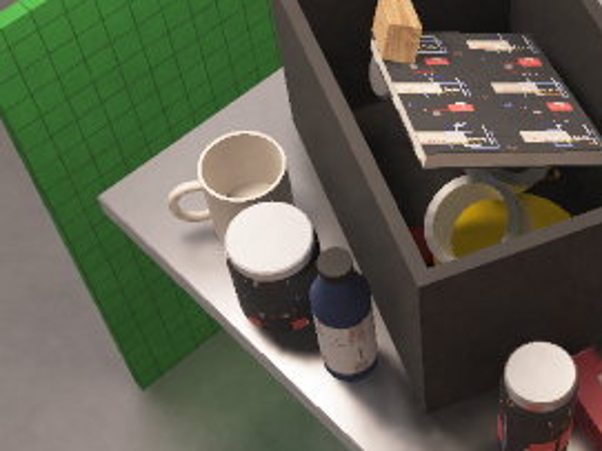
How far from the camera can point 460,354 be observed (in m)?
1.01

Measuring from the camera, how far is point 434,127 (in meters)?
0.99

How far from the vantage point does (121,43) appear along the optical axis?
1380 millimetres

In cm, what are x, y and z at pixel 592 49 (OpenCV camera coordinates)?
(26.2, -15.9, 106.5)

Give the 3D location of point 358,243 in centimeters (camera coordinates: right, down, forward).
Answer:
(5.4, 1.7, 112.4)

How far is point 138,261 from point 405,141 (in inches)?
20.52

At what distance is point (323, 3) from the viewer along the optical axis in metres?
1.16

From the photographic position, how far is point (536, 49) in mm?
1133

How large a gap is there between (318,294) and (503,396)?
0.604ft

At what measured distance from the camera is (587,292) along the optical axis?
3.269 ft

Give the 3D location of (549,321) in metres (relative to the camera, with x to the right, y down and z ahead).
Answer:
(0.216, 0.082, 1.014)

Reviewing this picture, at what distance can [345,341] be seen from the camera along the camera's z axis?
104.3 centimetres

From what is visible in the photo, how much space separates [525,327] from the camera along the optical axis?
1.01m

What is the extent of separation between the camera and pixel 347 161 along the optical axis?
102.6 cm
